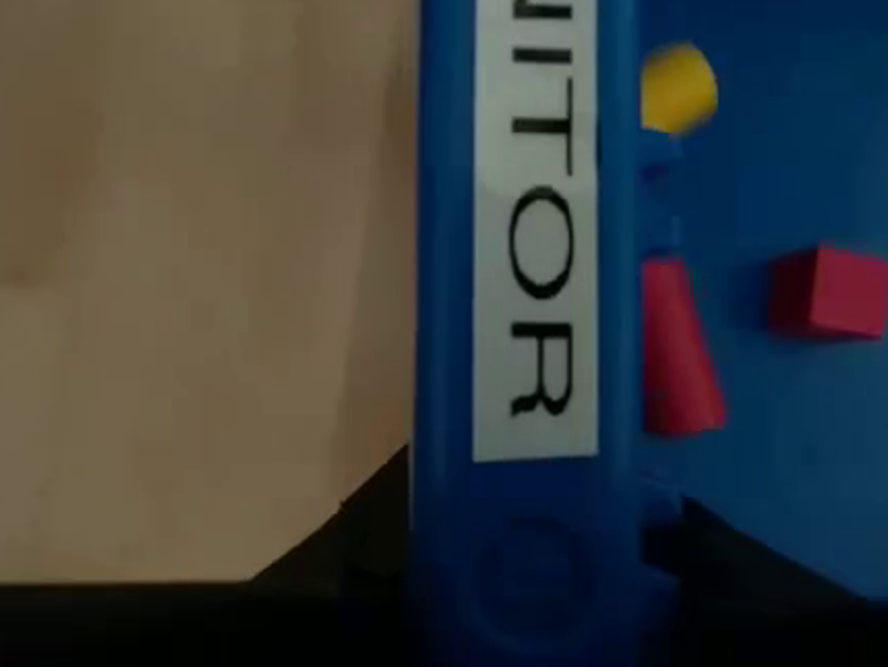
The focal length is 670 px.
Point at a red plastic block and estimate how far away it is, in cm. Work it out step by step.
Pixel: (831, 305)
Endpoints: (827, 337), (835, 249)
Span in pixels = √((835 − 827)² + (337 − 249)²) = 88 px
Real span ≈ 3.2 cm
Distance = focal length × real span / span in pixels = 670 × 3.2 / 88 = 24.4 cm
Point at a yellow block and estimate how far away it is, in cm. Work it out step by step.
Pixel: (677, 88)
Endpoints: (679, 44), (679, 133)
Span in pixels = 133 − 44 = 89 px
Real span ≈ 3.0 cm
Distance = focal length × real span / span in pixels = 670 × 3.0 / 89 = 22.6 cm
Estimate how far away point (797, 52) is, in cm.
27.7
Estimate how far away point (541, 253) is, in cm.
6.5
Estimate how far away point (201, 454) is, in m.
0.295
